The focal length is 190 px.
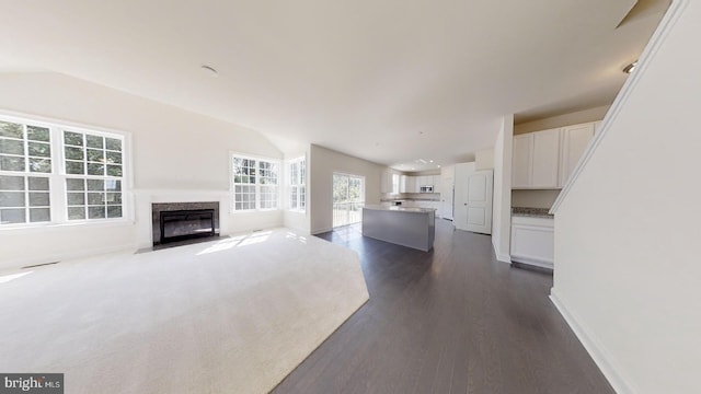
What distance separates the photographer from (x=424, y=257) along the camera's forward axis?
3.63 meters

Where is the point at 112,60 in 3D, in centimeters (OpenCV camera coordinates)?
(-282, -161, 225)

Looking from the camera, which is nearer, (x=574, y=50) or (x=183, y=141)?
(x=574, y=50)

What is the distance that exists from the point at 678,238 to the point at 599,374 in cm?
110

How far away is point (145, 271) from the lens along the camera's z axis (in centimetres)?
289

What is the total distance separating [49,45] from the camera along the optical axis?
2057mm

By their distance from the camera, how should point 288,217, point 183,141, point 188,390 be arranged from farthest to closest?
point 288,217 → point 183,141 → point 188,390

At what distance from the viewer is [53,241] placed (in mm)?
3301

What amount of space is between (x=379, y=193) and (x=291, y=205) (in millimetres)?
3722

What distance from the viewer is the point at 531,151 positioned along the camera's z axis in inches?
137

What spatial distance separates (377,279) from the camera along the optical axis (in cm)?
273

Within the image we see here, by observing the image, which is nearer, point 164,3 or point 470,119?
point 164,3

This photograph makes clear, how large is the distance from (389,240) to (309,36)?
161 inches

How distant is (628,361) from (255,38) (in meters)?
3.70

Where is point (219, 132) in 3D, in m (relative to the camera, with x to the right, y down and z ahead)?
(-3.42, -1.68, 4.97)

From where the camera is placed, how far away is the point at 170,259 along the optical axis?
339 cm

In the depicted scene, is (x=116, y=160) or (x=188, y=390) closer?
(x=188, y=390)

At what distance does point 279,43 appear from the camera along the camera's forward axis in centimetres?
187

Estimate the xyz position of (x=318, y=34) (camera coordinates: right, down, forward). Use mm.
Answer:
(-297, -1495, 1746)

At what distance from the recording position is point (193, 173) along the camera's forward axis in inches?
183

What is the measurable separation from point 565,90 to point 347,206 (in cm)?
545

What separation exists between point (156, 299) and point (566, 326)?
14.0ft

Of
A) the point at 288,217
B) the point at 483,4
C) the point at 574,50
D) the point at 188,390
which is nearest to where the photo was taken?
the point at 188,390
